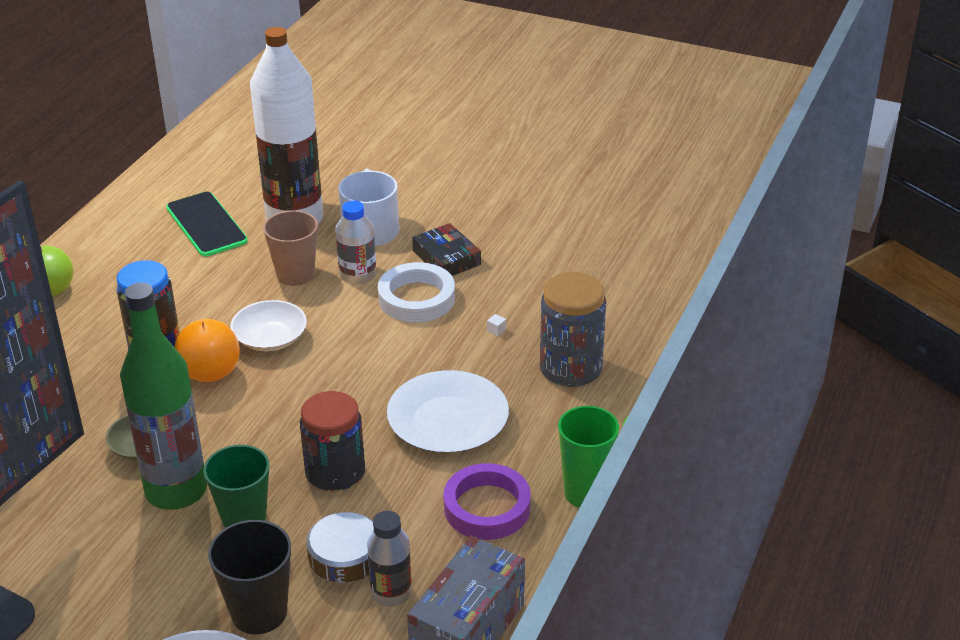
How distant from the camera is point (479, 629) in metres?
1.547

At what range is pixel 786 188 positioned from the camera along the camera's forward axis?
1.896 meters

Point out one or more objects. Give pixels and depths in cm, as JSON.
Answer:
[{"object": "cup", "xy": [235, 475], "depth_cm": 175.5}]

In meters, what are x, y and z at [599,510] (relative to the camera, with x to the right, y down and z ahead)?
(0.109, 0.173, 1.343)

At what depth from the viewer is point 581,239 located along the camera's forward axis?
2.202 m

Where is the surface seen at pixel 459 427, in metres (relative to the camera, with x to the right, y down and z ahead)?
(-0.026, 0.136, 1.874)

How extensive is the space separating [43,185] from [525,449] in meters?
2.139

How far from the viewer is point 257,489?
1696 millimetres

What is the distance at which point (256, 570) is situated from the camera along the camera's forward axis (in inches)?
64.87

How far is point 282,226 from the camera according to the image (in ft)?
6.953

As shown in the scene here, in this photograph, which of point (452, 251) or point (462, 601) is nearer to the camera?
point (462, 601)

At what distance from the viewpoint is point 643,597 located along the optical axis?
1.659 meters

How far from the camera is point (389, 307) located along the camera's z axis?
6.726 ft

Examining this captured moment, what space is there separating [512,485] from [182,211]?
77.6 centimetres

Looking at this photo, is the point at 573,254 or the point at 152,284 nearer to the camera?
the point at 152,284

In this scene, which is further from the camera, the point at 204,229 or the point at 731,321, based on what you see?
the point at 204,229

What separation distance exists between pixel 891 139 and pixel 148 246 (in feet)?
6.123

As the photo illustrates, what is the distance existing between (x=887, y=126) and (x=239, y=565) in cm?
219.6
